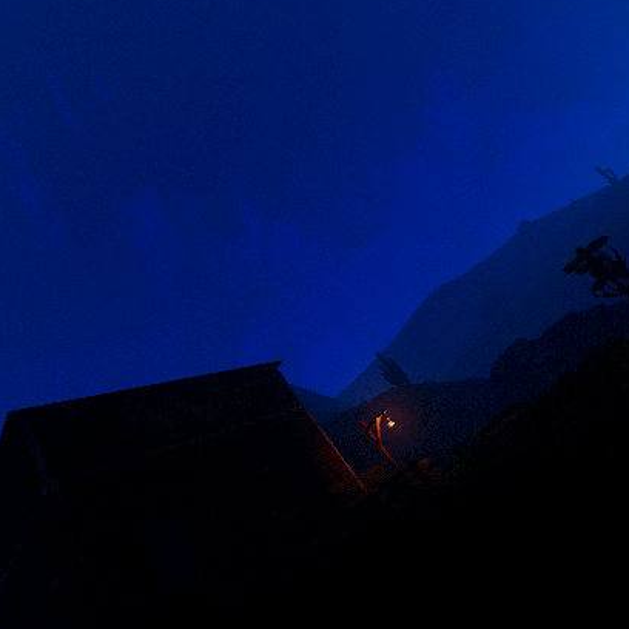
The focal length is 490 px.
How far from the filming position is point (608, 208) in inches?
3216

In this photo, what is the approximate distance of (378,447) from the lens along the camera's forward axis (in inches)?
722

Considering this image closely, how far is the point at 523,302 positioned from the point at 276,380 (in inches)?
2201

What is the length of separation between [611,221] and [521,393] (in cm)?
4334

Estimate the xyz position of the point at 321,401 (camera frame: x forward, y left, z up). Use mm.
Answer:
(60587, -727, -11060)

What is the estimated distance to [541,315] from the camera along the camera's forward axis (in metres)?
63.5

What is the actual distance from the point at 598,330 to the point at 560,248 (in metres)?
60.5

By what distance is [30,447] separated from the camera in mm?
11413

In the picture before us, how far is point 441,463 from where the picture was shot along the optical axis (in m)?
25.8

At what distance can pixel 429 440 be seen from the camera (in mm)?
32810

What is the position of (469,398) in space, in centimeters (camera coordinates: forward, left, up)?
(3910, -1189, -676)

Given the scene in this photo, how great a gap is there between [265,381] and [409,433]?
708 inches

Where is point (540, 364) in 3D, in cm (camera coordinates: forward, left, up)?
(2996, -1302, -313)

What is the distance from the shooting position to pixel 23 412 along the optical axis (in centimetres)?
1171

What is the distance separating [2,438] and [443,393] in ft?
106

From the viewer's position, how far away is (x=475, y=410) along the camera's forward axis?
121ft

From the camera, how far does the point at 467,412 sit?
36549mm
